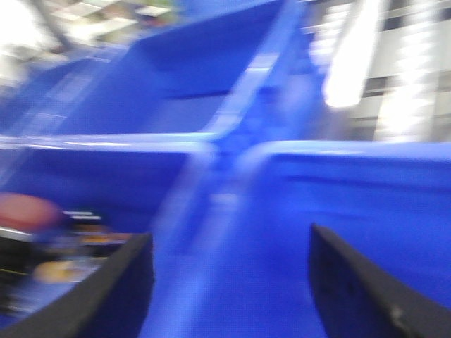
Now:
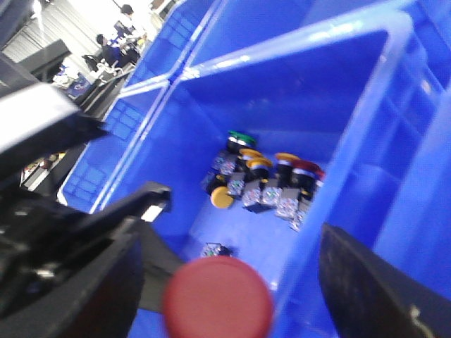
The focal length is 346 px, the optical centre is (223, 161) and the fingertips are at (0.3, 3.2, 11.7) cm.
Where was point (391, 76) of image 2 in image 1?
[196, 187]
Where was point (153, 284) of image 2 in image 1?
out of view
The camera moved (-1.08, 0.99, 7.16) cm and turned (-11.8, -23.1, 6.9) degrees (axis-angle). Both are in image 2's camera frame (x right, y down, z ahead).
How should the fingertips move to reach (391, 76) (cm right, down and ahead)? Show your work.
Same point in image 1: (196, 187)
Lens distortion: small
Without the rotation = (196, 187) rotated by (11.8, 23.1, -6.9) degrees = (339, 108)
Disparity in x = 339 − 391 = -52 px
Pixels from centre = 339 − 223 = 116 px
Depth = (focal length × move right − pixels from centre × move ahead) / disparity = (346 × (-1.08) − 116 × 7.16) / (-52) = (-373.68 − 830.56) / (-52) = -1204.24 / (-52) = 23.2 cm
Right of the camera = (x − centre x) × depth / focal length = (391 − 223) × 23.2 / 346 = 11.3 cm
Down from the camera = (y − centre y) × depth / focal length = (76 − 161) × 23.2 / 346 = -5.7 cm
From the fingertips = (right, down, depth) − fingertips = (11.3, -5.7, 23.2) − (0.3, 3.2, 11.7) = (11.0, -8.9, 11.5) cm
Between the fingers? no
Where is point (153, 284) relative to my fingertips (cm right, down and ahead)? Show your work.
Same point in image 1: out of view, so can't triangulate
Depth by eye ≈ 17.5 cm
Right of the camera = (x − centre x) × depth / focal length = (153 − 223) × 17.5 / 346 = -3.5 cm
Down from the camera = (y − centre y) × depth / focal length = (284 − 161) × 17.5 / 346 = 6.2 cm
From the fingertips = (right, down, depth) − fingertips = (-3.5, 6.2, 17.5) − (0.3, 3.2, 11.7) = (-3.8, 3.0, 5.8) cm
Between the fingers? no
